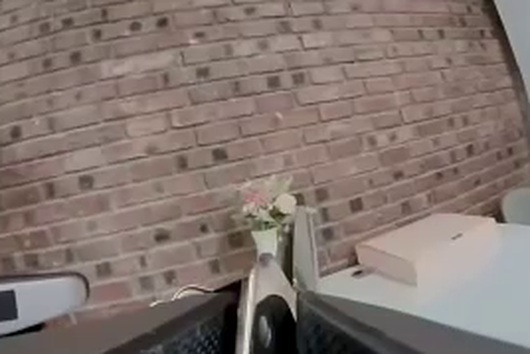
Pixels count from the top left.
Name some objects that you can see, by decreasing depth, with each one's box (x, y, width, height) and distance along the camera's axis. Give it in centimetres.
- beige cardboard box: [356, 214, 140, 73], 64.5 cm
- flower bouquet: [239, 178, 60, 77], 63.3 cm

